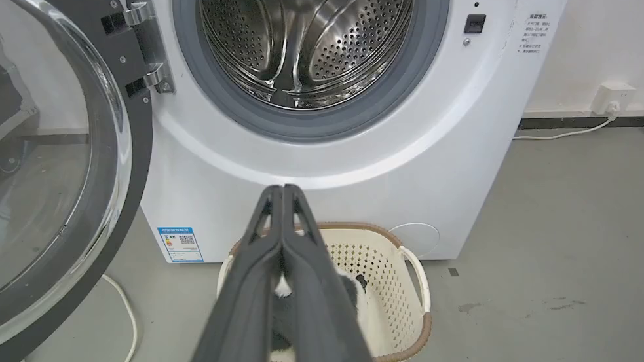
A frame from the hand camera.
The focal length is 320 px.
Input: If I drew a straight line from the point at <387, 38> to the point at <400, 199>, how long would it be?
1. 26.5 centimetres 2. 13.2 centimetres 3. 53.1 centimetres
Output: 1.
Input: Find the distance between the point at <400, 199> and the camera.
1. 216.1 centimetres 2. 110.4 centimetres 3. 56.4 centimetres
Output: 3.
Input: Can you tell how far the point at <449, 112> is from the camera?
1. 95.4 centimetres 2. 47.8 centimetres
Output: 2.
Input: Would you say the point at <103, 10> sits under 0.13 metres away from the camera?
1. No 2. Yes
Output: 1.
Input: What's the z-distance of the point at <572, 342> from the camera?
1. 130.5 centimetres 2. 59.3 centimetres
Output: 2.
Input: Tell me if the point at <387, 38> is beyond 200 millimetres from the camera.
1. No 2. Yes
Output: 2.
